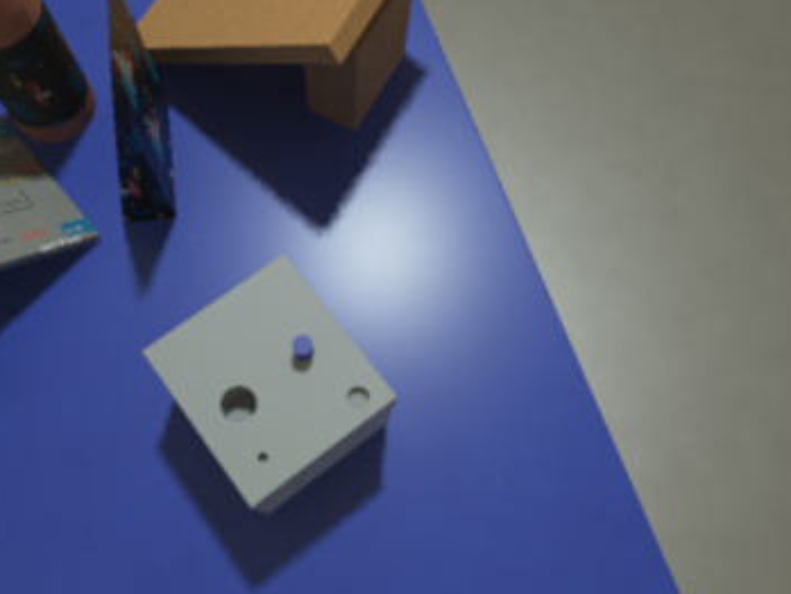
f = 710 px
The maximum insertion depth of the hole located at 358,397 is 4 mm.
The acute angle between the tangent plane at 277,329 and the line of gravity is 90°.
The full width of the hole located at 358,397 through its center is 10 mm.
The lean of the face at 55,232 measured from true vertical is 54°.
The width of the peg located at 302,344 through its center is 9 mm.
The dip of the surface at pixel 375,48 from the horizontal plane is 89°.
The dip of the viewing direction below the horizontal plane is 71°.
